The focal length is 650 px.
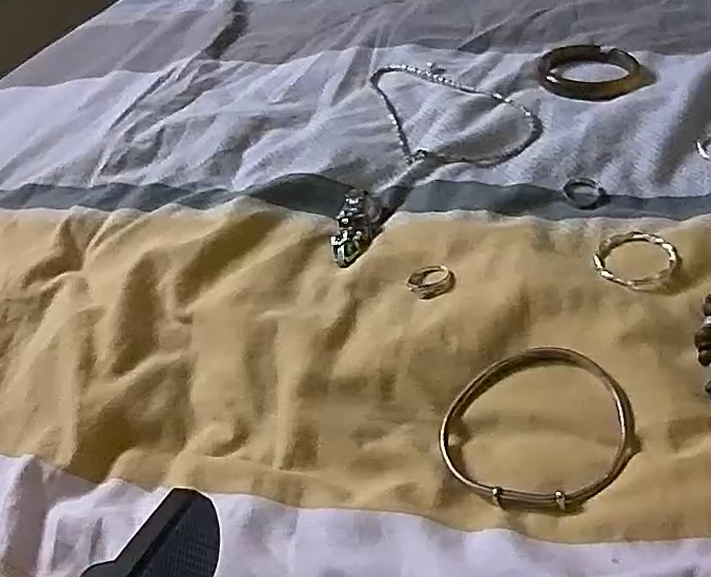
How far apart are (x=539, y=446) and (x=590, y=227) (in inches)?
4.99

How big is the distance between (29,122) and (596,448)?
0.564m

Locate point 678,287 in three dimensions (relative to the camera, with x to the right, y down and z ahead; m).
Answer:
(0.141, -0.001, 0.260)

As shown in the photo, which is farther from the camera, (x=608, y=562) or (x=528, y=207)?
(x=528, y=207)

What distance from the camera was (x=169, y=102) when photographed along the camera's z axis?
1.622ft

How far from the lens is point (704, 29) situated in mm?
446

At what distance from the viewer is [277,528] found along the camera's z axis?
224 mm

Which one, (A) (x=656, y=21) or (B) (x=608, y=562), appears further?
(A) (x=656, y=21)

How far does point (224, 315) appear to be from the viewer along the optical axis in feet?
1.024

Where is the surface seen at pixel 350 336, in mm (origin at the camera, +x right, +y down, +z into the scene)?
(-2, 21, 285)

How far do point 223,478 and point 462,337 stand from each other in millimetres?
114

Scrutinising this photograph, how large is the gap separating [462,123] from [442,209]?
84mm

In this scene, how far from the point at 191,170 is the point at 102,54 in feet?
1.152

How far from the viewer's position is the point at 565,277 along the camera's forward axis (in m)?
0.273

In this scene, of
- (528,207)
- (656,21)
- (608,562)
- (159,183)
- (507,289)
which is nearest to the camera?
(608,562)

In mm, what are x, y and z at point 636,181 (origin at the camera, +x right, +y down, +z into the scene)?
(150, -59, 323)

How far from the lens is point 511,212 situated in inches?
12.69

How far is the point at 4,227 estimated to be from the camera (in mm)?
422

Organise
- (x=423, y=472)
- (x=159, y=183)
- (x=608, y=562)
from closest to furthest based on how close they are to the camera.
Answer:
(x=608, y=562)
(x=423, y=472)
(x=159, y=183)

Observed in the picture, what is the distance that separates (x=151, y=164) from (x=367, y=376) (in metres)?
0.251

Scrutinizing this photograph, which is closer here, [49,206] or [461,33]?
[49,206]

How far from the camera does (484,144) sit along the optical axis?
0.368 metres

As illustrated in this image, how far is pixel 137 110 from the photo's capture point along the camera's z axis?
19.33 inches
